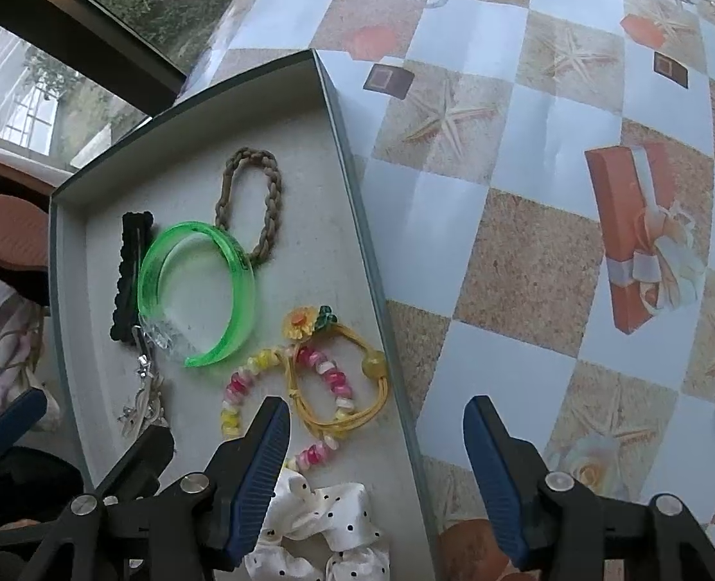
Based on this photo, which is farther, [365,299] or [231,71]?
[231,71]

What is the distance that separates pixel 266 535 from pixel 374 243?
0.508 ft

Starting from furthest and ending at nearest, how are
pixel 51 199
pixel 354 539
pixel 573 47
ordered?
pixel 51 199 > pixel 573 47 > pixel 354 539

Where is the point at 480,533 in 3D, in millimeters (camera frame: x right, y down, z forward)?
(61, 122, 165)

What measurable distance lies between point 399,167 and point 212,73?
15.4 cm

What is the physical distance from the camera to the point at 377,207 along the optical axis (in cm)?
19.4

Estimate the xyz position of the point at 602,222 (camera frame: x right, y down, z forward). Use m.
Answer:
(0.119, -0.035, 0.165)

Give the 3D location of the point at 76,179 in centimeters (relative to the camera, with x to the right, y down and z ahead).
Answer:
(-19.2, -7.7, 21.2)

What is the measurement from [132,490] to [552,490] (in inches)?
5.42

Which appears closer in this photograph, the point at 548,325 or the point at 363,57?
the point at 548,325

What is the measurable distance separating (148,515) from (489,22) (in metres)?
0.27

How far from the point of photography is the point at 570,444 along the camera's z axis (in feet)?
0.52

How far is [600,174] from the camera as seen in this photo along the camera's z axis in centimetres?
16.6

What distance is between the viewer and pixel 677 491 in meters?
0.14

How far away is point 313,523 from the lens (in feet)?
0.52

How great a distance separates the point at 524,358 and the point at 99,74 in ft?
2.38

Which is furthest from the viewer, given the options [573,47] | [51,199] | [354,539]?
[51,199]

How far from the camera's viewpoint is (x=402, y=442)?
0.17 meters

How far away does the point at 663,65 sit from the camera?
0.16 meters

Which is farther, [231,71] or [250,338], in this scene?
[231,71]

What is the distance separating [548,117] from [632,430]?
165 mm

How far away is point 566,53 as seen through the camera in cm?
17.5

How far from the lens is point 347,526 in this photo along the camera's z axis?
0.15 m
